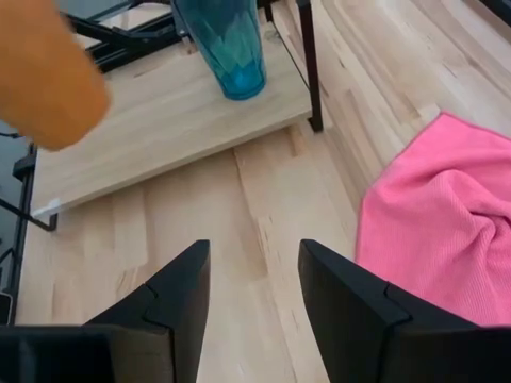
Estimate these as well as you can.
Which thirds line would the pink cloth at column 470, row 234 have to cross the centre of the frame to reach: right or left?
left
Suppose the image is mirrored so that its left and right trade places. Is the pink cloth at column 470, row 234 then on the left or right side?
left
